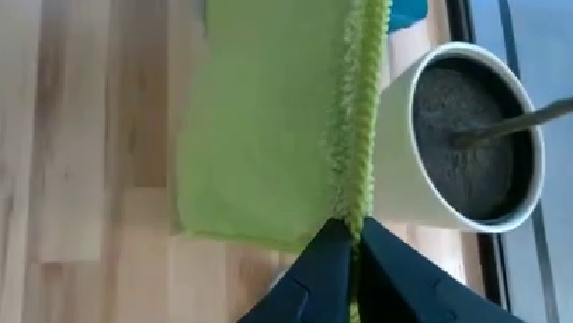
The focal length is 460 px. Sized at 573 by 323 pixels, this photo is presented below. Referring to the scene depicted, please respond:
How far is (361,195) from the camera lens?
0.109 meters

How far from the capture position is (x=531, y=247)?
1.866m

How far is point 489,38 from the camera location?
2.120 m

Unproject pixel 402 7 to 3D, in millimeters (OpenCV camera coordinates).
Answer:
(119, -158, 462)

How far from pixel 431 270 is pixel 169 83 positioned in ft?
1.037

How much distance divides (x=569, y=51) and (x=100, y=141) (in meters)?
2.650

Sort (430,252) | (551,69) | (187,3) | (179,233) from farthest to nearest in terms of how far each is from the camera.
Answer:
(551,69) → (430,252) → (187,3) → (179,233)

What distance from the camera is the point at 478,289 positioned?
0.465 metres

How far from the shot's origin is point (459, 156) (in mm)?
326

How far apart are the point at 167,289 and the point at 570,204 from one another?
2228 mm

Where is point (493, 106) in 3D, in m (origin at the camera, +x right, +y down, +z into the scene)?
(0.165, -0.044, 0.354)

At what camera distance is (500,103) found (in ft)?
1.160

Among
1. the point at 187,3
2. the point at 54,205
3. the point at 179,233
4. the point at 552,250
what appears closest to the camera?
the point at 54,205

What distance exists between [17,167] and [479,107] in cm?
33.0

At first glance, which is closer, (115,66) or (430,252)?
(115,66)

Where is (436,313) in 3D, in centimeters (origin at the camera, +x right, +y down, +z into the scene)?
(2.1, 2.1, 6.1)

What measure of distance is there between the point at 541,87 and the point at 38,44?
91.89 inches

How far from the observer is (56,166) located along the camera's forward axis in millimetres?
312

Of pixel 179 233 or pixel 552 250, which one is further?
pixel 552 250

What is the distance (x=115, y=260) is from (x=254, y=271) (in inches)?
4.06

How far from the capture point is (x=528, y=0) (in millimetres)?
2256

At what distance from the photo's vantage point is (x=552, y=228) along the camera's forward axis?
6.424 ft

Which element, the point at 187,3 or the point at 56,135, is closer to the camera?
the point at 56,135
